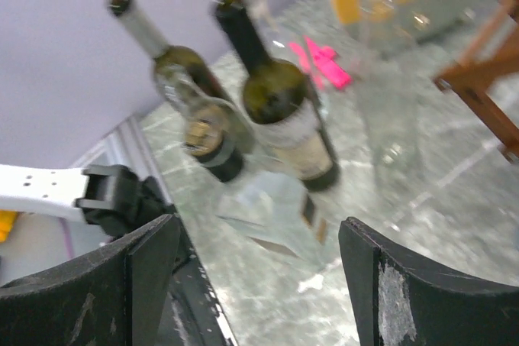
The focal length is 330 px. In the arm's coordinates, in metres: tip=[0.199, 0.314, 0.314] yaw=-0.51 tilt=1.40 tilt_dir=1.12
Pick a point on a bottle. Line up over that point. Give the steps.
Bottle: pixel (278, 103)
Where the gripper would land: (356, 315)
Error right in the image ~ -0.026 m
Error up in the image ~ 0.174 m
Image right, in the arm's axes = (cos(yaw), sin(yaw)) = (cos(-0.51), sin(-0.51)) = (0.873, -0.488)
Image up, in the arm's axes = (-sin(yaw), cos(yaw)) = (0.488, 0.873)
Move = error right * image right + error up * image up = -0.026 * (0.873, -0.488) + 0.174 * (0.488, 0.873) = (0.062, 0.165) m
Goal = tip + move = (0.199, 0.314) + (0.062, 0.165) = (0.261, 0.479) m
Distance to move = sqrt(0.062**2 + 0.165**2) = 0.176 m
Lined up before the move (within 0.02 m)? 0.176 >= 0.02, so no
